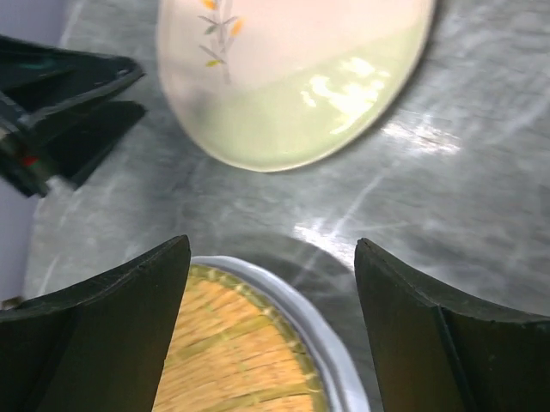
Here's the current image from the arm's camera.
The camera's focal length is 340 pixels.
Prompt: From the camera, how far is pixel x=135, y=48? No need to be exact. Tell me briefly.
Response: 0.31 m.

Prompt: what's the real distance pixel x=491, y=97 to pixel x=170, y=112
No need to be exact. Tell me briefly.
Response: Roughly 0.24 m in a straight line.

Prompt: please estimate depth for pixel x=207, y=262
No need to be exact. Tell me briefly.
Response: 0.22 m from the camera.

Prompt: Pixel x=491, y=97 and pixel x=170, y=112: which is further from the camera? Tell me briefly.
Response: Looks like pixel x=170, y=112.

Prompt: Depth comparison between pixel x=461, y=161 and pixel x=149, y=153: which is farther? Answer in a sentence.
Response: Pixel x=149, y=153 is further.

Prompt: Quick one: depth of pixel x=224, y=24? No need to be exact. Answer in a sentence.
Response: It's roughly 0.25 m from the lens.

